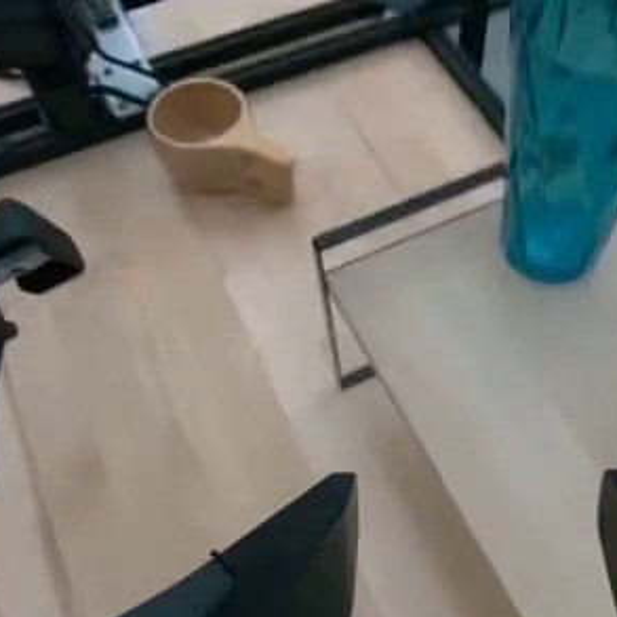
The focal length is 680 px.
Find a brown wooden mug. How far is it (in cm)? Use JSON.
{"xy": [213, 150], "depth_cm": 58.2}
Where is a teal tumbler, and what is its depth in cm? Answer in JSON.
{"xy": [611, 53], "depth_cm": 28.8}
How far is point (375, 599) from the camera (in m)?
0.47
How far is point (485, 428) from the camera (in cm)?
37.0
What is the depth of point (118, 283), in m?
0.59
